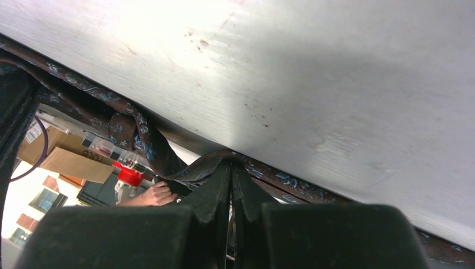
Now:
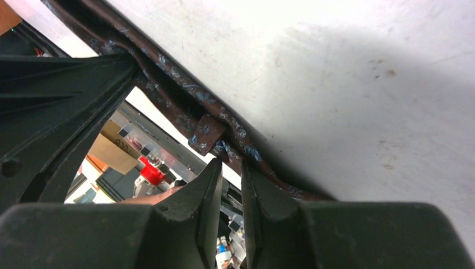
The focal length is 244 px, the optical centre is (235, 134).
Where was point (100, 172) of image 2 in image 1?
[79, 188]
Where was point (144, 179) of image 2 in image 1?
[123, 182]
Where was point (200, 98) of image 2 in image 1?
[104, 99]
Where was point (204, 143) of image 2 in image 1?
[123, 141]
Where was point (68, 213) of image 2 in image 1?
on the gripper
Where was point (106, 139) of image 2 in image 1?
[71, 153]
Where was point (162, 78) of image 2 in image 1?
[62, 86]
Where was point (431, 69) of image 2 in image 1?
[223, 33]
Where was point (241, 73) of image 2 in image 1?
[118, 66]
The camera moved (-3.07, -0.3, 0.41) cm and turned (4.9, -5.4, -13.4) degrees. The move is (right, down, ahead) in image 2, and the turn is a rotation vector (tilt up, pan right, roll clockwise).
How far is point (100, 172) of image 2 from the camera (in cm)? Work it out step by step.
In image 1: (79, 188)
Lens distortion: small
Without the rotation = (79, 188) rotated by (-4.9, 5.4, 13.4) degrees = (97, 173)
Shift in x = 97 − 100 = -3 px, too small to triangulate
Depth ≈ 232.1 cm
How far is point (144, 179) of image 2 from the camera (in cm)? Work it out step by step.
In image 1: (123, 182)
Lens distortion: small
Without the rotation = (123, 182) rotated by (-4.9, 5.4, 13.4) degrees = (138, 177)
Shift in x = 138 − 144 = -6 px, too small to triangulate
Depth ≈ 109.9 cm
